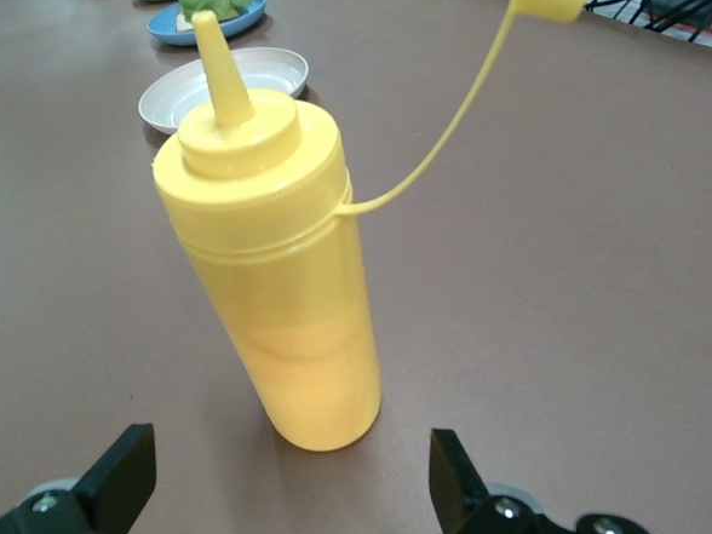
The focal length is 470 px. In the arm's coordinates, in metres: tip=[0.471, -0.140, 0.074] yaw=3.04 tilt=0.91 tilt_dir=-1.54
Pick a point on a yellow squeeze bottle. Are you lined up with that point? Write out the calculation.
Yellow squeeze bottle: at (277, 280)
Spot straight below the gripper: (332, 512)
Offset right in the image ≈ 0.004 m
Offset up in the image ≈ 0.029 m
Image right, in the arm's axes = (cos(yaw), sin(yaw)) = (cos(3.04), sin(3.04)) = (-0.995, 0.101)
Image up, in the arm's axes = (-sin(yaw), cos(yaw)) = (-0.101, -0.995)
Move = offset right · image right + offset up · image up = 0.004 · (-0.995, 0.101) + 0.029 · (-0.101, -0.995) = (-0.007, -0.028) m
Target = tip + move = (0.471, -0.140) + (-0.007, -0.028) = (0.464, -0.168) m
Distance to move = √((-0.007)² + (-0.028)²) = 0.029 m
Lined up (within 0.02 m)? 0.029 ≥ 0.02, so no
